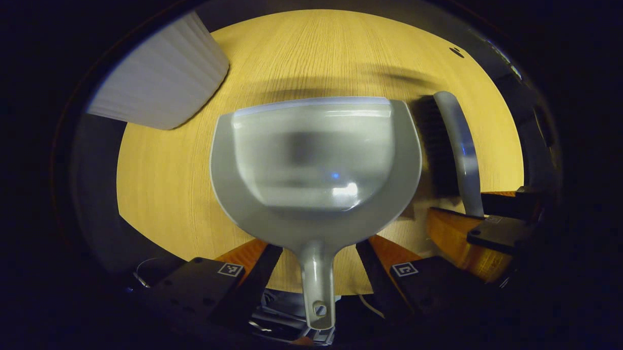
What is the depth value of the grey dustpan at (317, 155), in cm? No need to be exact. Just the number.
15
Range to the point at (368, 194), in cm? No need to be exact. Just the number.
14
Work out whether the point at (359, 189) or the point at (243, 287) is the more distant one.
point at (359, 189)
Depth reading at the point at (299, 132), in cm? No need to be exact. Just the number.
15
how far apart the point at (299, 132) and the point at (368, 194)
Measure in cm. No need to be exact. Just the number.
9
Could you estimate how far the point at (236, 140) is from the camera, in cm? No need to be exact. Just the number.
15
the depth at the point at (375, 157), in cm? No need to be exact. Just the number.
14
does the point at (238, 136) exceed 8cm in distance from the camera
Yes.
